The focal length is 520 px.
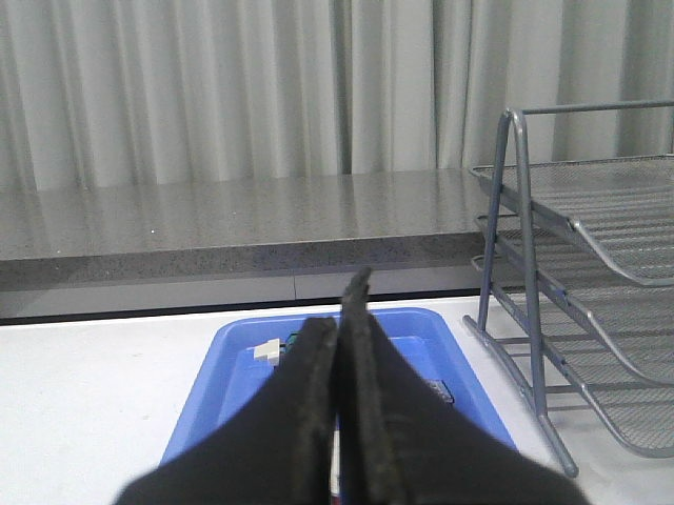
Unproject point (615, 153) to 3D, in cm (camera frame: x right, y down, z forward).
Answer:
(68.0, -18.7, 127.7)

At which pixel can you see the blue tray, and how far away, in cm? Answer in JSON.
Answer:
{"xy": [228, 362], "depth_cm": 56.2}

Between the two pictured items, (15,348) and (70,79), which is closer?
(15,348)

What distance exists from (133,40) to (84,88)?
15.7 cm

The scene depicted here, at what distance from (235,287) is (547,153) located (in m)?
0.89

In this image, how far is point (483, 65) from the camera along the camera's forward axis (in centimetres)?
120.8

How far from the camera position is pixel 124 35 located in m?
1.19

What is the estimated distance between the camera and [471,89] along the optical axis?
1.23 metres

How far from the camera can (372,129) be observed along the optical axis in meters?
1.27

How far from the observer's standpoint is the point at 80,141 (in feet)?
4.12

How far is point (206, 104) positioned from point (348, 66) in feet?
1.14

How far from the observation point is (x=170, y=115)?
1238 millimetres

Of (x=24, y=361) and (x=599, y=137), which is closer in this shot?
(x=24, y=361)

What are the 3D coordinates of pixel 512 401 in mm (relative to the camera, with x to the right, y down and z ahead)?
(164, 162, 490)

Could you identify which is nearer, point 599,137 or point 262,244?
point 262,244

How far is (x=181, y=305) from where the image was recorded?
0.74m

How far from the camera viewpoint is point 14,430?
487 mm

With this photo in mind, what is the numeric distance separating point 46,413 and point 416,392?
54.5 cm
